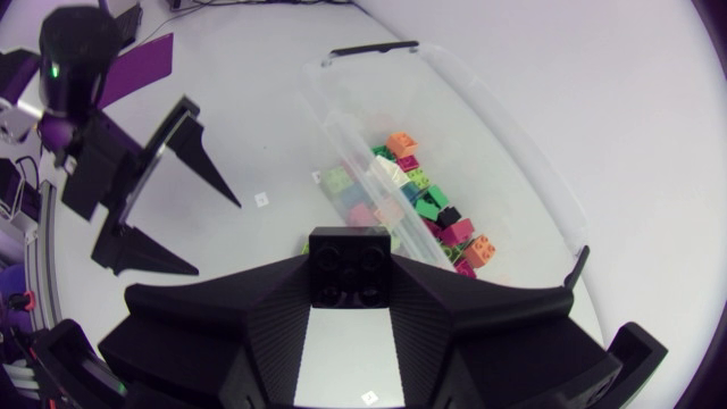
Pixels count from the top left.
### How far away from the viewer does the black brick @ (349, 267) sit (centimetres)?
About 9.6 centimetres.

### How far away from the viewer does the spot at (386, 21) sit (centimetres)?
About 61.2 centimetres.

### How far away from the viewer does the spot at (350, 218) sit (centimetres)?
About 28.5 centimetres.

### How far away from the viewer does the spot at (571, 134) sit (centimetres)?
About 33.0 centimetres.

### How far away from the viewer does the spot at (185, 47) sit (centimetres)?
About 46.1 centimetres.

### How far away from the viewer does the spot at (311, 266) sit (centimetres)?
About 9.5 centimetres.

